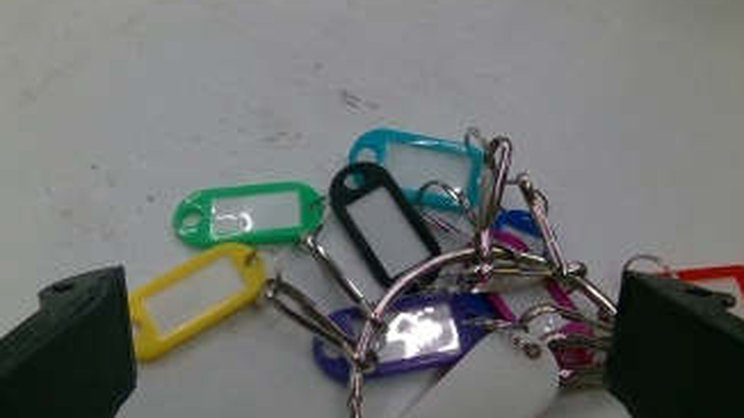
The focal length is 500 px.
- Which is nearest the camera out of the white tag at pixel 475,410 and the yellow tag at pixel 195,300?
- The white tag.
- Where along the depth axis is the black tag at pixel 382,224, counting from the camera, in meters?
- 0.16 metres.
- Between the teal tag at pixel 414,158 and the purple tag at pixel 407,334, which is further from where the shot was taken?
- The teal tag.
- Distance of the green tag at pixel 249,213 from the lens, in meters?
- 0.16 metres.
